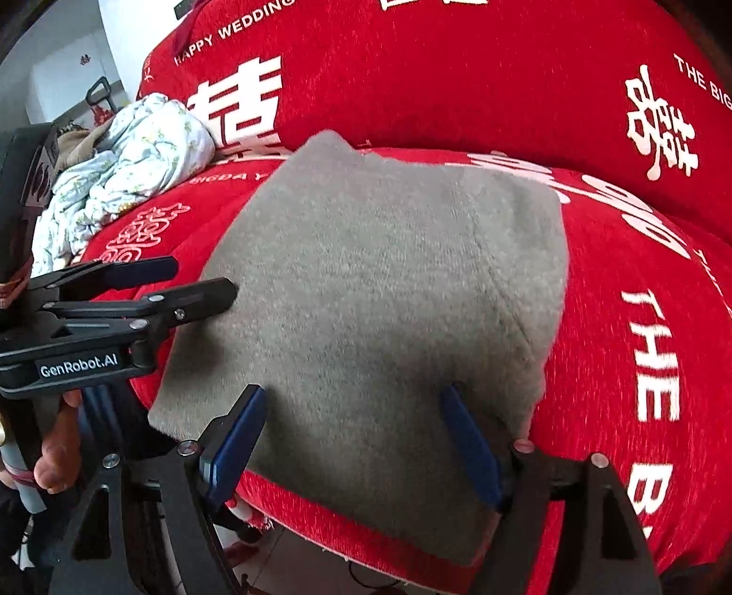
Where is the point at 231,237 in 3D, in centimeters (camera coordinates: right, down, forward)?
(-8.3, -3.8, 16.3)

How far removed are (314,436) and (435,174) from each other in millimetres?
176

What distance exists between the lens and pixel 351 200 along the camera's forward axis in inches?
6.56

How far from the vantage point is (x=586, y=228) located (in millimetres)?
217

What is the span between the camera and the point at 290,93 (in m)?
0.485

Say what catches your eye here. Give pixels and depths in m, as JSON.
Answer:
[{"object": "crumpled pale floral cloth", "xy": [126, 171], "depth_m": 0.481}]

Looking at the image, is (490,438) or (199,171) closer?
(490,438)

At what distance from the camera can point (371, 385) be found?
4.36 inches

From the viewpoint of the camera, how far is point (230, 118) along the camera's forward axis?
0.549 meters

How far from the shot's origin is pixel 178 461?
0.190 ft

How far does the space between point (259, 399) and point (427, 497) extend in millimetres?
74

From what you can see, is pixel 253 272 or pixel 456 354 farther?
pixel 253 272

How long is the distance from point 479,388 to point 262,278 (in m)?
0.115

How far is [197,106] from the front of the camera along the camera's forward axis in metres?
0.565

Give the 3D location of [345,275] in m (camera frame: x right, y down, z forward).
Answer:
(-0.010, -0.010, 0.135)

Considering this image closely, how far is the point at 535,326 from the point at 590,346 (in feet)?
0.262

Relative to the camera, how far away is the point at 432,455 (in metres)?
0.095

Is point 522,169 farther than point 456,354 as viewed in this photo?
Yes
